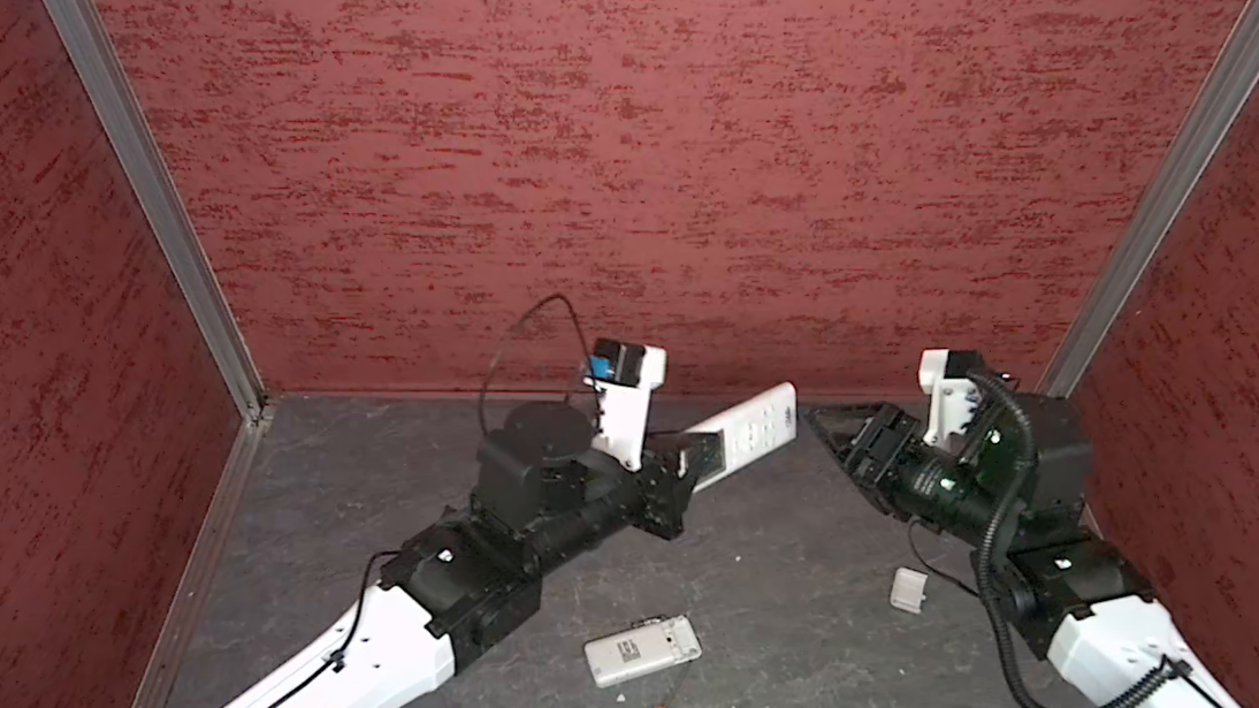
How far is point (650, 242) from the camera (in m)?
1.06
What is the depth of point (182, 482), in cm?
109.3
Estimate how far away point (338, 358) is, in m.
1.22
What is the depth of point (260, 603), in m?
1.01
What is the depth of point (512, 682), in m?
0.95
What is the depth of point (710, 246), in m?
1.06
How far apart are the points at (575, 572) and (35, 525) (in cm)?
57.1
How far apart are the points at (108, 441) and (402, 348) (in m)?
0.41
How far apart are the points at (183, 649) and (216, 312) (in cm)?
44.9
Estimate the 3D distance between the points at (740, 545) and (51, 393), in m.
0.79
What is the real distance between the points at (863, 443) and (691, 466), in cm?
14.0
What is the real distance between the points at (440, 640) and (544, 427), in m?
0.14
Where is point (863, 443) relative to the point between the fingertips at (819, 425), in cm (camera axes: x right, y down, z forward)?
1.4, 2.0, -8.6
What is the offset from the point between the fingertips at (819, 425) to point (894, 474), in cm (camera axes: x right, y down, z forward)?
4.0, 4.5, -8.4
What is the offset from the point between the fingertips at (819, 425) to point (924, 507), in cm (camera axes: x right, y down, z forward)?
5.9, 7.1, -9.6
